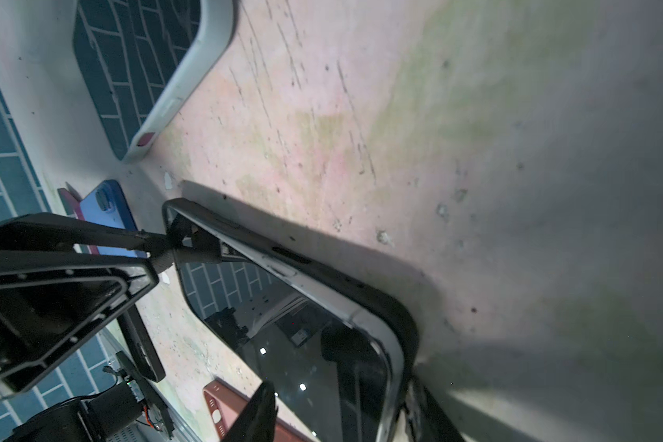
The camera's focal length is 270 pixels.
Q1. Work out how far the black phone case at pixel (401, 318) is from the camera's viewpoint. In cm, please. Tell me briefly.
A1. 8.2 cm or so.

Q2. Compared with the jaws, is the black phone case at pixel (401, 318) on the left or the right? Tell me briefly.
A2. Right for the black phone case at pixel (401, 318).

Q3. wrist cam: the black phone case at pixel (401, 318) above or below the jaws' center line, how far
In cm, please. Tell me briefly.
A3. I'd say 3.1 cm up.

